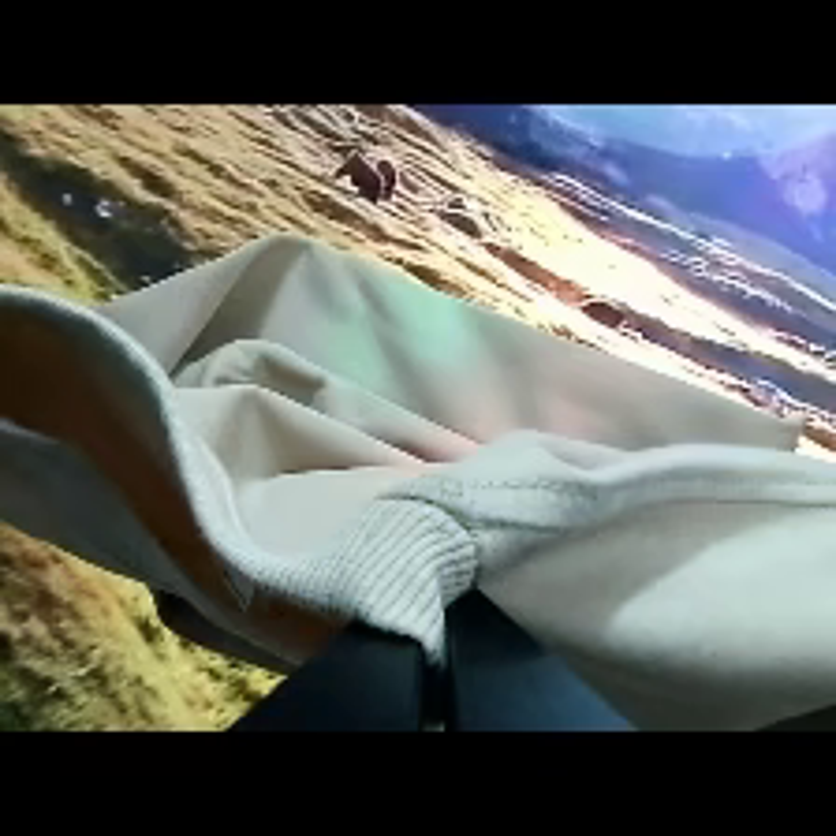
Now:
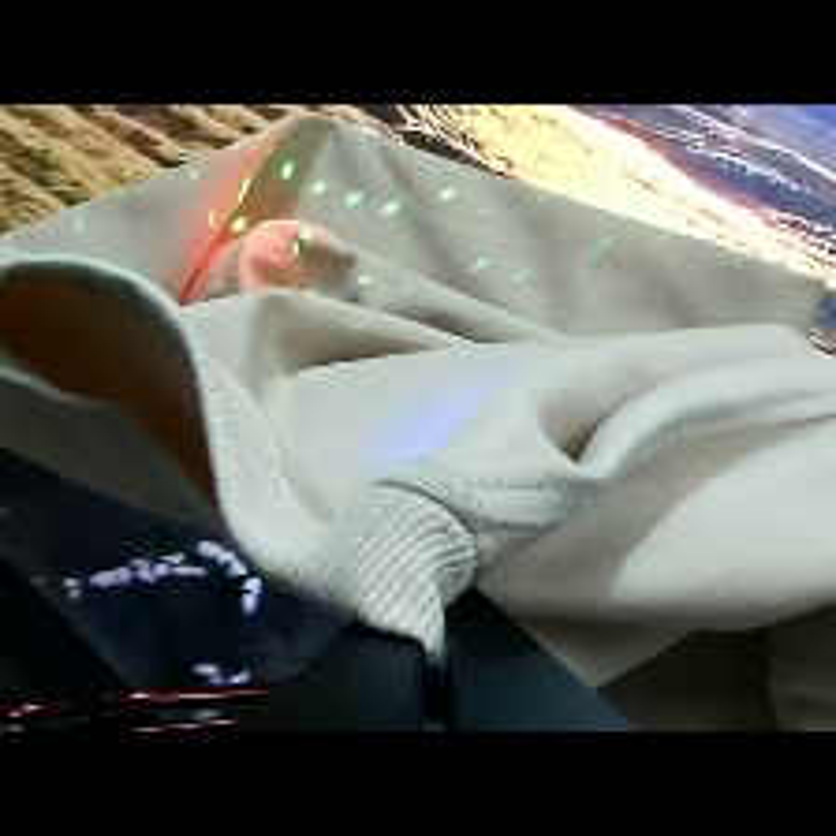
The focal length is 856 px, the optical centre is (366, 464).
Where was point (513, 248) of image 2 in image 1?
[481, 375]
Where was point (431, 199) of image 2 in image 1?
[404, 326]
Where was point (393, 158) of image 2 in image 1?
[368, 282]
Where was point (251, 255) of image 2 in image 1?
[220, 373]
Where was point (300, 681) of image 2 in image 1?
on the gripper
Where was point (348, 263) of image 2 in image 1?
[318, 385]
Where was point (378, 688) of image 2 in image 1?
on the gripper
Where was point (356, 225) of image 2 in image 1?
[327, 351]
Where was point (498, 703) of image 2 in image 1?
on the gripper
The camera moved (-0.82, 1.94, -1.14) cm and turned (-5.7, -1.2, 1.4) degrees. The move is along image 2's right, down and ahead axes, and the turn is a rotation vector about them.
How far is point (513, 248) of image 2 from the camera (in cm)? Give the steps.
Same point in image 1: (481, 375)
Lens distortion: small
With the camera's turn undone = (481, 375) rotated by (5.7, 1.2, -1.4) degrees = (498, 284)
Disparity in y = 284 - 248 = 36 px
Pixels from centre = 284 - 464 = -180 px
Depth = (focal length * move down - pixels from centre * move ahead) / disparity = (856 * 1.94 - (-180) * (-1.14)) / 36 = (1660.64 - 205.2) / 36 = 1455.44 / 36 = 40.4 cm
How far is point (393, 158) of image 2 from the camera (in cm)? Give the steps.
Same point in image 1: (368, 282)
Lens distortion: small
With the camera's turn undone = (368, 282) rotated by (5.7, 1.2, -1.4) degrees = (381, 190)
Disparity in y = 190 - 158 = 32 px
Pixels from centre = 190 - 464 = -274 px
Depth = (focal length * move down - pixels from centre * move ahead) / disparity = (856 * 1.94 - (-274) * (-1.14)) / 32 = (1660.64 - 312.36) / 32 = 1348.28 / 32 = 42.1 cm
